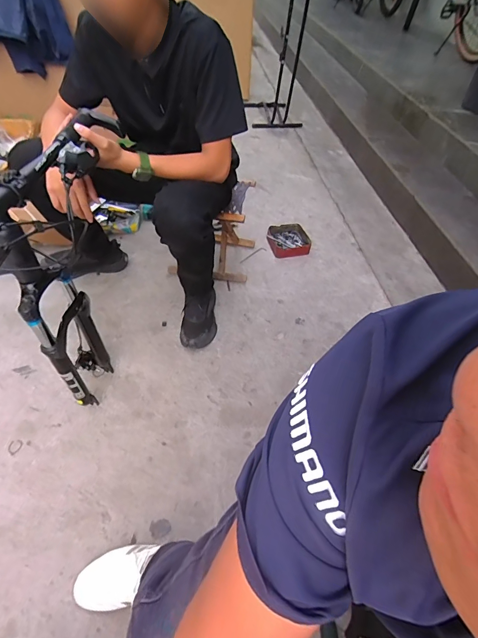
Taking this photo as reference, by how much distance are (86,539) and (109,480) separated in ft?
0.407

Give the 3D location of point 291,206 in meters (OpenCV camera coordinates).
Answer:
(0.249, -0.538, 1.641)

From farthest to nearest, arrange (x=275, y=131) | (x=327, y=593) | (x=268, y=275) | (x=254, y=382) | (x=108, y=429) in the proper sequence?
1. (x=275, y=131)
2. (x=268, y=275)
3. (x=254, y=382)
4. (x=108, y=429)
5. (x=327, y=593)

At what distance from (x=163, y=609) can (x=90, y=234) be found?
1120 mm

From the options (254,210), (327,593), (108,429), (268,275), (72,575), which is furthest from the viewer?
(254,210)

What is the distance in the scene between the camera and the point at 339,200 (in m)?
1.693

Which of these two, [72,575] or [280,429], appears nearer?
[280,429]

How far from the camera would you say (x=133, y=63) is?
0.767 m

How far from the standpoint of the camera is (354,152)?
192.6cm

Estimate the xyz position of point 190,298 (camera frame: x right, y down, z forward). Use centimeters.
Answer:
(-15.3, -6.7, 112.4)

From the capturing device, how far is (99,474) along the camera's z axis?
35.27 inches

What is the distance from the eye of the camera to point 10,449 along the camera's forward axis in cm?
92.2

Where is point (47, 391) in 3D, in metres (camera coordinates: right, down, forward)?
(-0.541, 0.202, 1.014)

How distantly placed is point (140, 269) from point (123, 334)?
1.050 ft

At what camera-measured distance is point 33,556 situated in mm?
784

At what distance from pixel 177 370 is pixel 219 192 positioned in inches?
21.25

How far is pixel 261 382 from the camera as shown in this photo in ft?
3.527

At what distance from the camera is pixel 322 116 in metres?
2.264

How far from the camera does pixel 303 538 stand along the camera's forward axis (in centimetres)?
21.3

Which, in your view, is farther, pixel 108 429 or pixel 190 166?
pixel 108 429

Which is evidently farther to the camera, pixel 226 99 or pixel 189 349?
pixel 189 349

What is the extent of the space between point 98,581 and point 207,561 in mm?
497

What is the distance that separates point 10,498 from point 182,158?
905 mm
